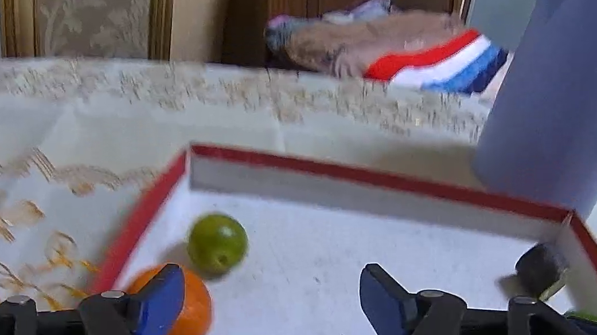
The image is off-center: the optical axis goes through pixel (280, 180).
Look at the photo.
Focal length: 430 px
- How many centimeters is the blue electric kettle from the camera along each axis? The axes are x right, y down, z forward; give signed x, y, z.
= 26.9, -7.5, 29.4
